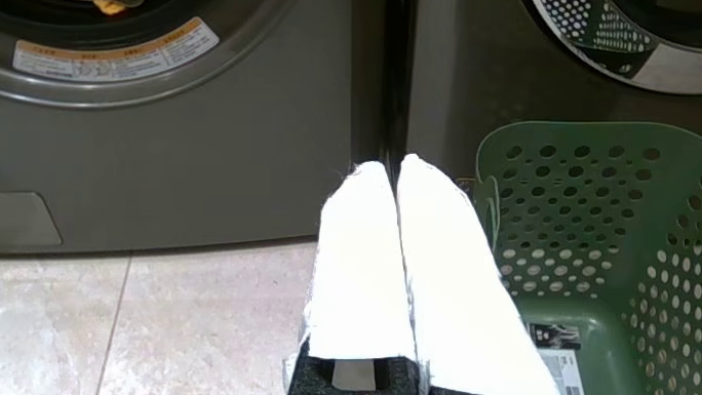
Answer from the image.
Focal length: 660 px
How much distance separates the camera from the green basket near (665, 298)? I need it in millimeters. Approximately 791 millimeters
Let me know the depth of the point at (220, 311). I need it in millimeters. Approximately 939 millimeters
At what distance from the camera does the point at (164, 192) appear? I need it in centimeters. Approximately 91.1 centimeters
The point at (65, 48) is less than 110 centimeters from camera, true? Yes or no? Yes
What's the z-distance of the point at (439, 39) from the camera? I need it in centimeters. Approximately 75.9 centimeters
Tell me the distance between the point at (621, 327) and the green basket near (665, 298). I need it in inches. Approximately 4.4 inches
